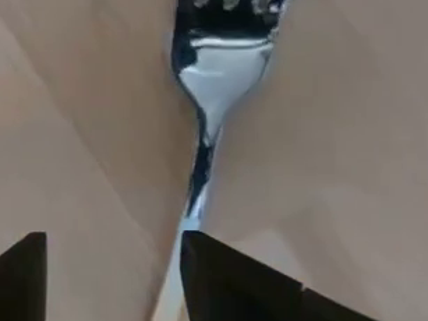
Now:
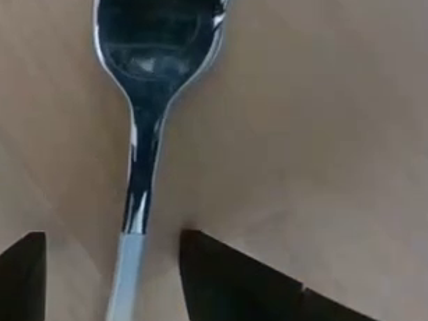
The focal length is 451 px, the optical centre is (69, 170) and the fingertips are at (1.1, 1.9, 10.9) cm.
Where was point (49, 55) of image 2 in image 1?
[129, 73]
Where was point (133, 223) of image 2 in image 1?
[191, 212]
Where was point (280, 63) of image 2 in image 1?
[318, 82]
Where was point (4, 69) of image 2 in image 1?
[91, 83]
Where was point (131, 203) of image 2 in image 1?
[191, 194]
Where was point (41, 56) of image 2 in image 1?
[122, 74]
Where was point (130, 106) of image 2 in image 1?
[195, 114]
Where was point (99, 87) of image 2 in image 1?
[168, 98]
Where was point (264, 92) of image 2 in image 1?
[303, 106]
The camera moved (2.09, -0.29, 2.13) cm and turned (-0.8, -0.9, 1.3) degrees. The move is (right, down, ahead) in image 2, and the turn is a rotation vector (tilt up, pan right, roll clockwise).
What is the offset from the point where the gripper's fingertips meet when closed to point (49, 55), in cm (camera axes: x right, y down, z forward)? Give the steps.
In image 1: (129, 73)
Lens distortion: small
Corrected for the turn = (129, 73) rotated by (0.8, 0.9, -1.3) degrees = (134, 65)
Shift in x = 134 - 49 = 85 px
Pixels from centre = 134 - 69 = 65 px
Depth = (focal length * move right - pixels from centre * move ahead) / shift = (451 * 2.09 - 65 * 2.13) / 85 = (942.59 - 138.45) / 85 = 804.14 / 85 = 9.5 cm
Right of the camera = (x - centre x) * depth / focal length = (49 - 69) * 9.5 / 451 = -0.4 cm
Down from the camera = (y - centre y) * depth / focal length = (55 - 170) * 9.5 / 451 = -2.4 cm
Offset = (right, down, depth) - fingertips = (-0.4, -2.4, 9.5) - (1.1, 1.9, 10.9) = (-1.5, -4.3, -1.4) cm
Between the fingers? no
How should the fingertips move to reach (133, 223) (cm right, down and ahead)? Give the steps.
In image 1: (191, 212)
Lens distortion: small
Corrected for the turn = (191, 212) rotated by (0.8, 0.9, -1.3) degrees = (199, 203)
Shift in x = 199 - 133 = 66 px
Pixels from centre = 199 - 69 = 130 px
Depth = (focal length * move right - pixels from centre * move ahead) / shift = (451 * 2.09 - 130 * 2.13) / 66 = (942.59 - 276.9) / 66 = 665.69 / 66 = 10.1 cm
Right of the camera = (x - centre x) * depth / focal length = (133 - 69) * 10.1 / 451 = 1.4 cm
Down from the camera = (y - centre y) * depth / focal length = (223 - 170) * 10.1 / 451 = 1.2 cm
Offset = (right, down, depth) - fingertips = (1.4, 1.2, 10.1) - (1.1, 1.9, 10.9) = (0.3, -0.7, -0.8) cm
Between the fingers? yes
